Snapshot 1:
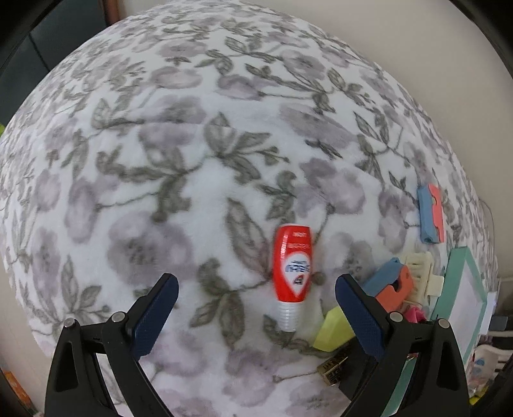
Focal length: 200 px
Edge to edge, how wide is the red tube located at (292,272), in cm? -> 2.5
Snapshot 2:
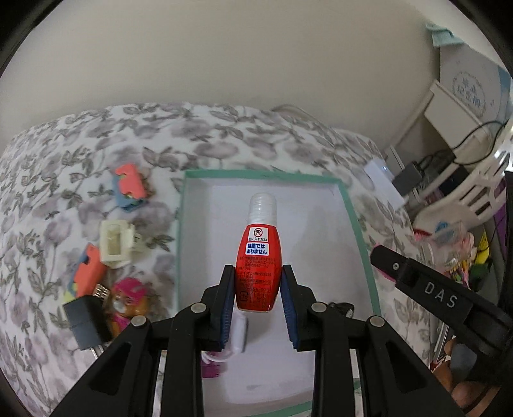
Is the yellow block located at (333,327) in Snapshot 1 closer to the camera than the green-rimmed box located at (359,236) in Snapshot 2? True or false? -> True.
